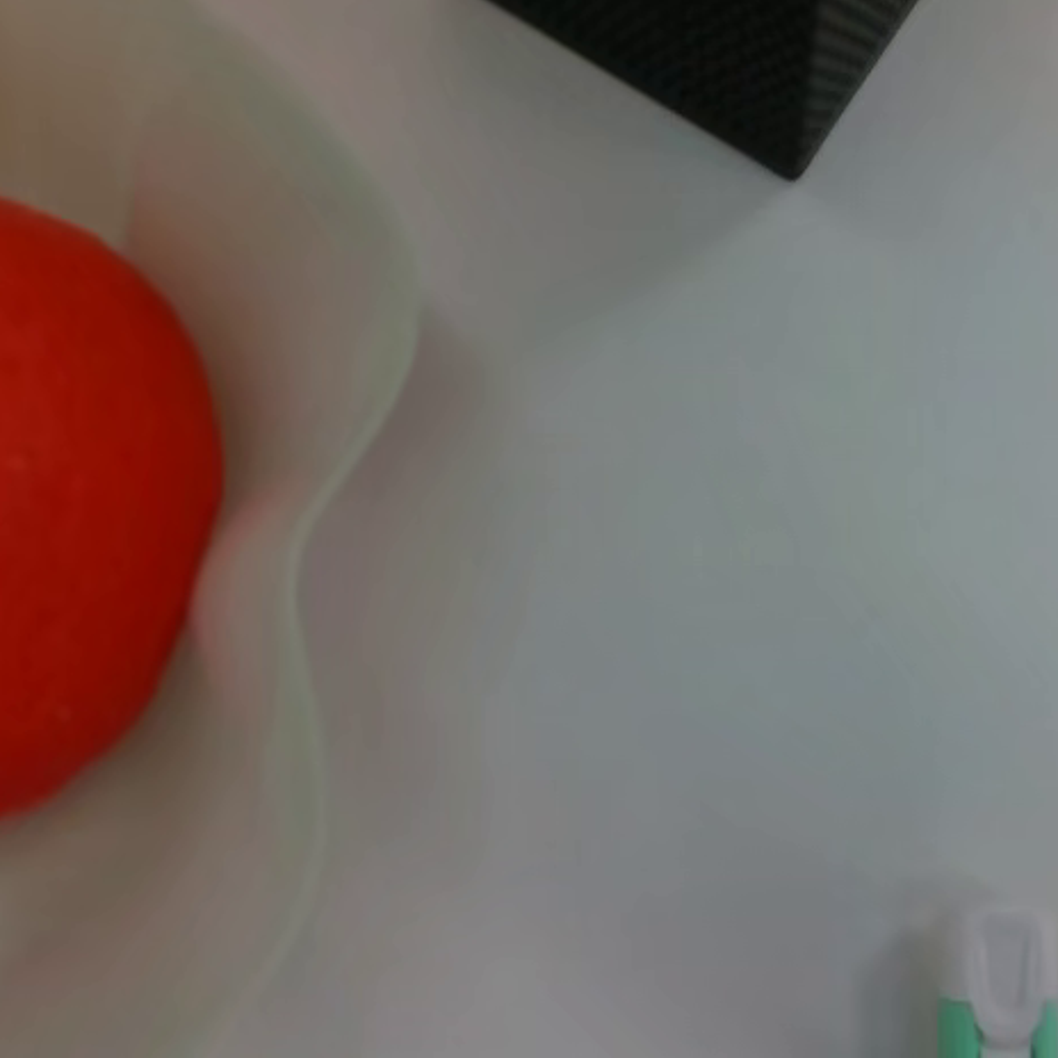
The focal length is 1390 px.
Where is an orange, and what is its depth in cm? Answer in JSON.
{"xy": [55, 500], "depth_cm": 16.8}
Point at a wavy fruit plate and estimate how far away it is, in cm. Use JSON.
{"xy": [254, 568], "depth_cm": 16.1}
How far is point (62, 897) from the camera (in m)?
0.198
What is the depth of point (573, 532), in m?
0.213
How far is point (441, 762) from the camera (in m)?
0.207
